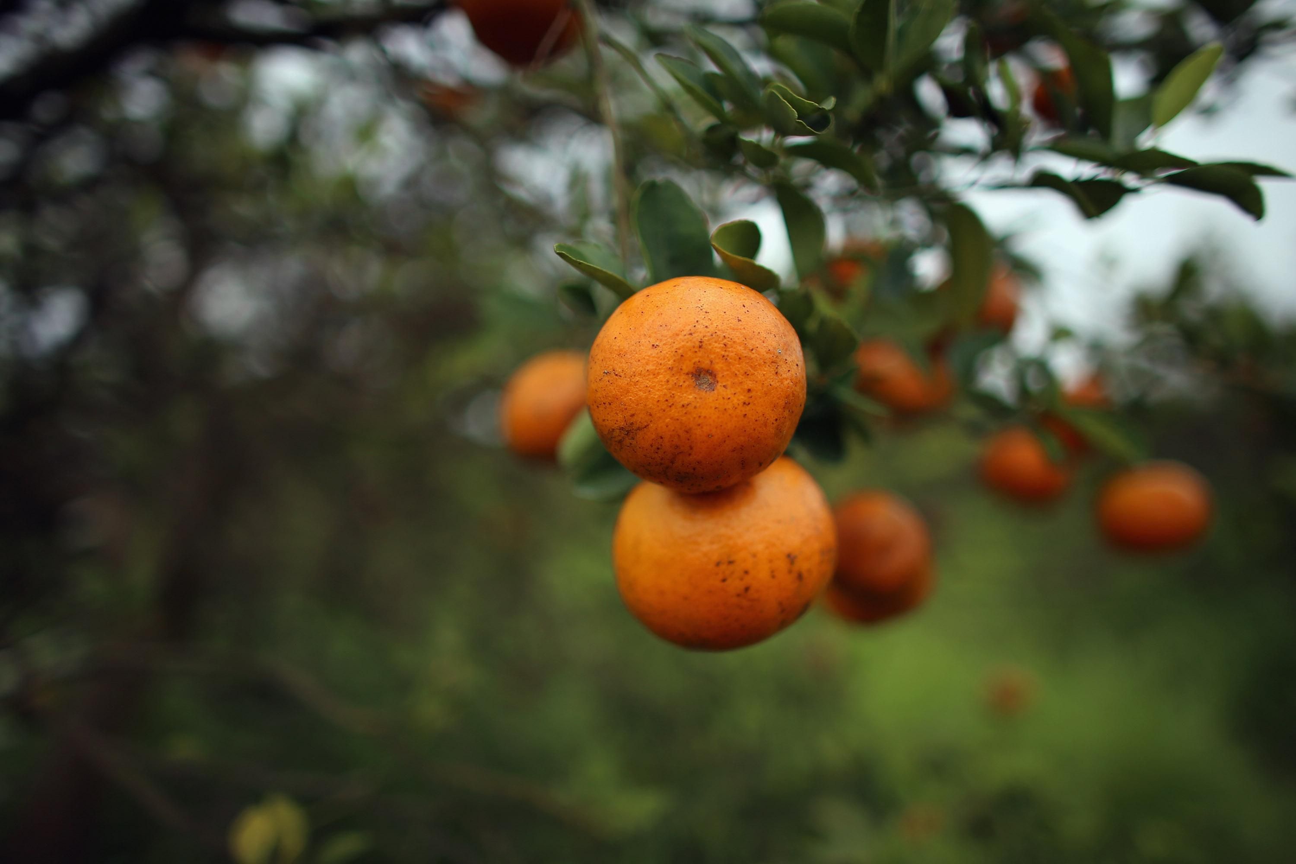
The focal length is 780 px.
The orange fruit at (x=723, y=557) lies at a distance from the surface at (x=738, y=530) of about 9 millimeters.
The surface at (x=669, y=440) lies at a distance from the surface at (x=752, y=507) of about 44 millimeters.
In this image, the depth of the orange fruit at (x=723, y=557) is roughly 218 millimeters.
Depth-wise, the surface at (x=752, y=507) exceeds the surface at (x=669, y=440) by 31 millimeters.
